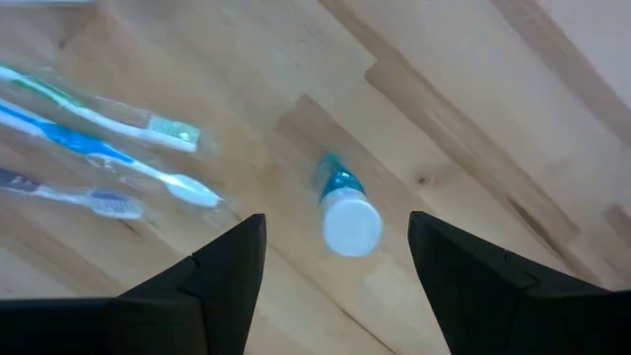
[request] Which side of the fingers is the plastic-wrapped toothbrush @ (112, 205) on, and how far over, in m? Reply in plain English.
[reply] Lining my fingers up with the plastic-wrapped toothbrush @ (112, 205) takes a sideways move of 0.137 m left.
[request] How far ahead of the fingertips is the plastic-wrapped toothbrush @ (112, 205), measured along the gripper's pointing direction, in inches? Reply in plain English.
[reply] Ignoring sideways offset, the plastic-wrapped toothbrush @ (112, 205) is ahead of the fingertips along the gripper's axis by 3.3 in.
